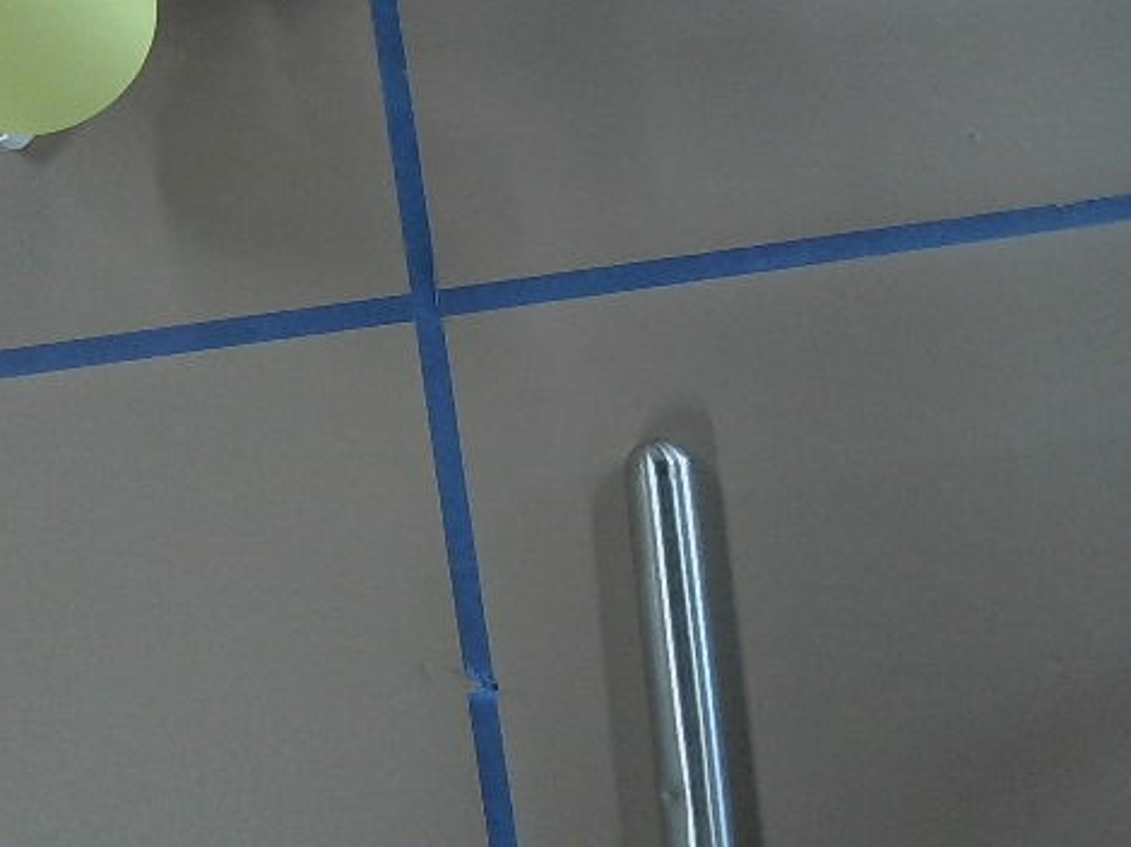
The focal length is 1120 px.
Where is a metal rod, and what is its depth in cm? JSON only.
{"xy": [665, 511], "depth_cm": 38.4}
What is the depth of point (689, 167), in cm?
40.2
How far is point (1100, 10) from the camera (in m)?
0.411
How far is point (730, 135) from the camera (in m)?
0.404
